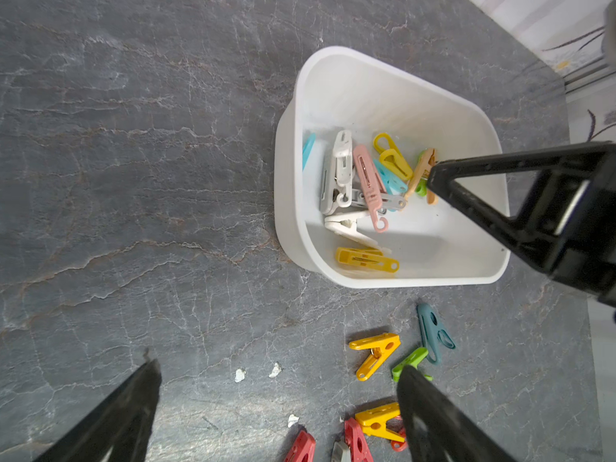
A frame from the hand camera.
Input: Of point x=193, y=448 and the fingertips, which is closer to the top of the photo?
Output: the fingertips
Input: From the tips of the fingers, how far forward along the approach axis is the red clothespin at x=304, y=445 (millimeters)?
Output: 45
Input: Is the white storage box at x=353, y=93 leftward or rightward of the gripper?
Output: right
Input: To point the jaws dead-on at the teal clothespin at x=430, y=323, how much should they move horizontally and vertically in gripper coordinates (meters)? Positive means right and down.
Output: +0.160, +0.114
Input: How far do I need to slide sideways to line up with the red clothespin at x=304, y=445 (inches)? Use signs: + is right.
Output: +0.9
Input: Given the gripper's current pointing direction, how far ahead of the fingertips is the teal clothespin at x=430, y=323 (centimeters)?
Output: 13.5
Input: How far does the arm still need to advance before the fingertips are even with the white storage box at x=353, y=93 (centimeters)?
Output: 19.0
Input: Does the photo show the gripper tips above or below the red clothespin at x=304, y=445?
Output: above
